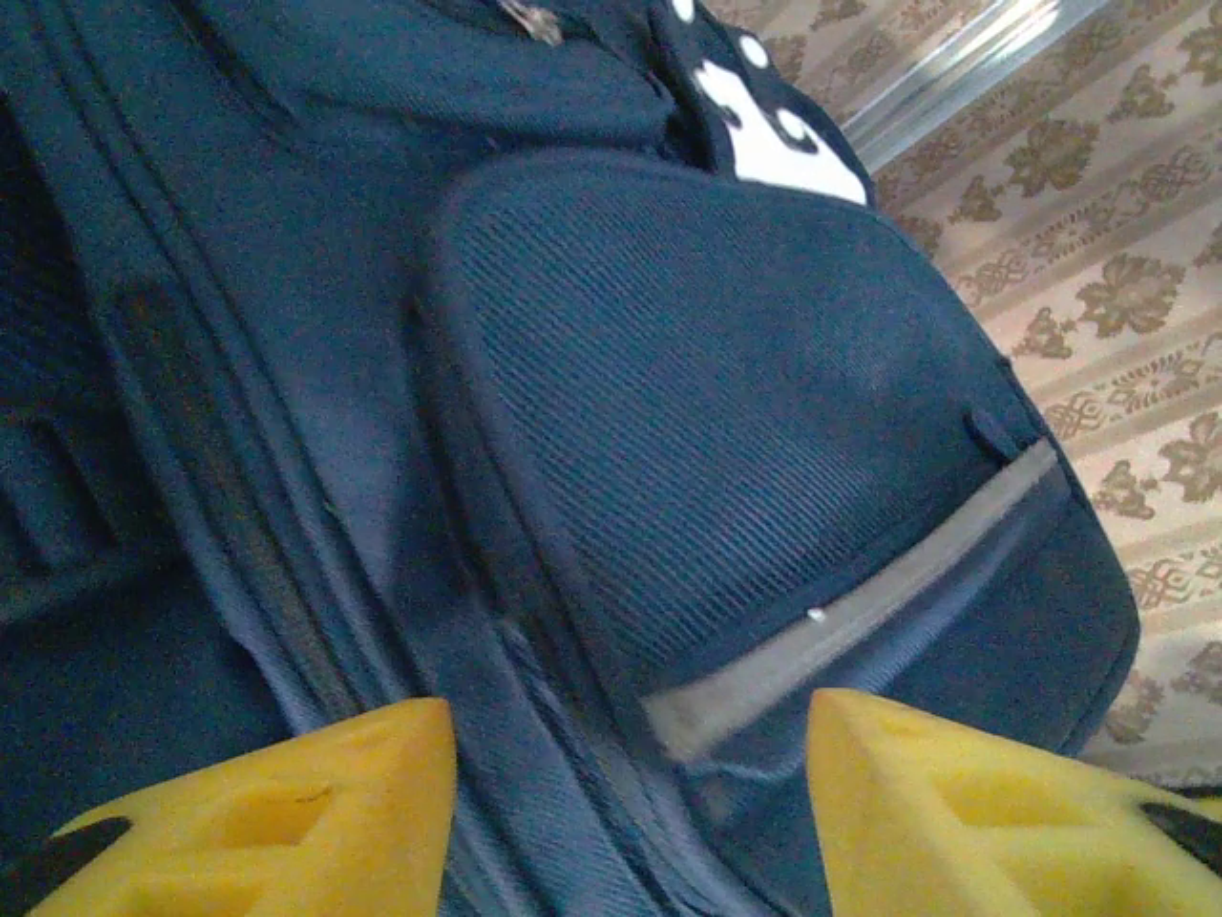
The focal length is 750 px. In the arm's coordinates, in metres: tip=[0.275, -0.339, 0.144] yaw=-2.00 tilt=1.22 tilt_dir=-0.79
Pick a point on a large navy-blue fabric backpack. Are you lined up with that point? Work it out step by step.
Large navy-blue fabric backpack: at (489, 310)
Spot straight below the gripper: (499, 773)
Error right in the image ≈ -0.024 m
Error up in the image ≈ 0.065 m
Image right, in the arm's axes = (cos(yaw), sin(yaw)) = (cos(-2.00), sin(-2.00)) = (-0.416, -0.909)
Image up, in the arm's axes = (-sin(yaw), cos(yaw)) = (0.909, -0.416)
Move = error right × image right + error up × image up = -0.024 × (-0.416, -0.909) + 0.065 × (0.909, -0.416) = (0.069, -0.005) m
New position = tip + move = (0.275, -0.339) + (0.069, -0.005) = (0.344, -0.344) m
Length of the move = √(0.069² + (-0.005)²) = 0.069 m
Lined up (within 0.02 m)? 0.069 ≥ 0.02, so no
